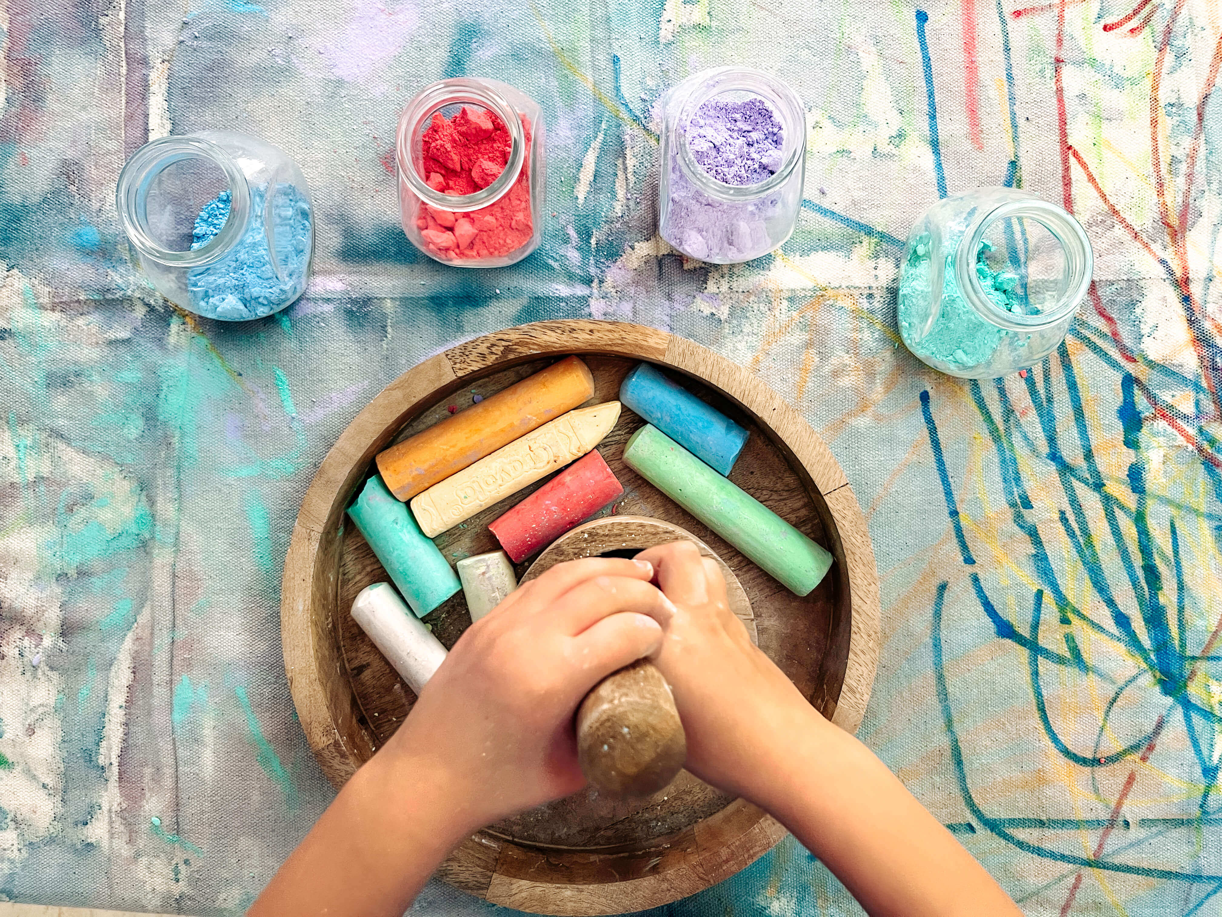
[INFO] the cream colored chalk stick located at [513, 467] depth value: 46.0 cm
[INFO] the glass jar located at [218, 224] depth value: 47.0 cm
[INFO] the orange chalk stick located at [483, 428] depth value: 46.0 cm
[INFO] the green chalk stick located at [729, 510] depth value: 45.5 cm
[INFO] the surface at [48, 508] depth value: 50.3 cm
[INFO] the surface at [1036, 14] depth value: 50.1 cm
